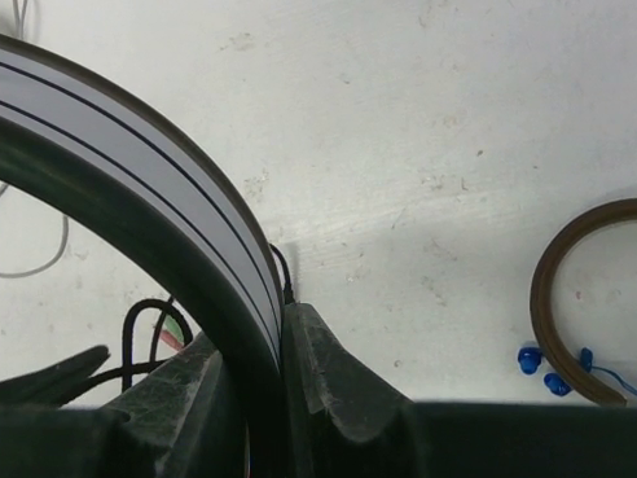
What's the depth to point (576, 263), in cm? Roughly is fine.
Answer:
approx. 43 centimetres
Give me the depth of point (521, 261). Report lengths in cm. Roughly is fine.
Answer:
approx. 45 centimetres
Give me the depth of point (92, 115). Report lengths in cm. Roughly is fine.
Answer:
approx. 9 centimetres
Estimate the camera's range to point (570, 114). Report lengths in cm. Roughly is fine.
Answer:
approx. 44 centimetres
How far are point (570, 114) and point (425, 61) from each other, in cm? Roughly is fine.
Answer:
approx. 12 centimetres
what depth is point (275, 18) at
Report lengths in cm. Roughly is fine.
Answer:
approx. 53 centimetres
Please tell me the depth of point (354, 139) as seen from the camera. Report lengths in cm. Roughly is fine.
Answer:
approx. 50 centimetres
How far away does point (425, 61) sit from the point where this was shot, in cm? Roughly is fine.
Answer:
approx. 48 centimetres
